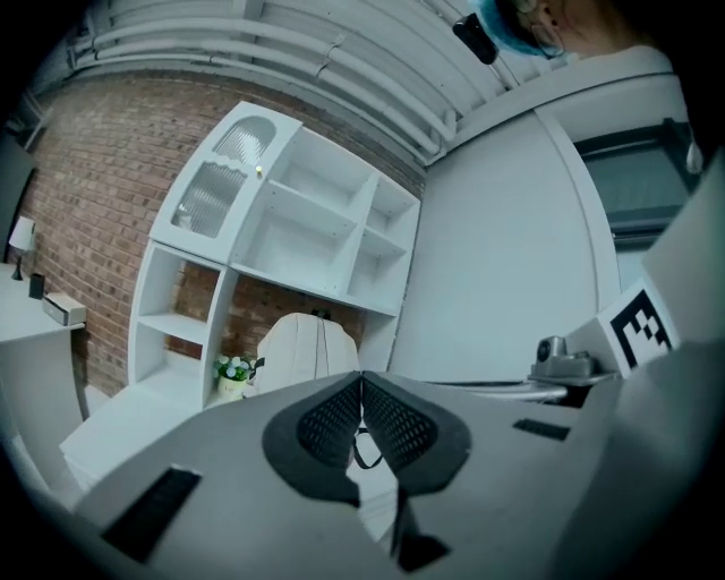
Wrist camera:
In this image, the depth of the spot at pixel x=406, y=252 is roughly 0.825 meters.
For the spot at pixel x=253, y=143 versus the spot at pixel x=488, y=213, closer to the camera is the spot at pixel x=253, y=143.
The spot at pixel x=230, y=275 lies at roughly 0.506 meters from the camera.
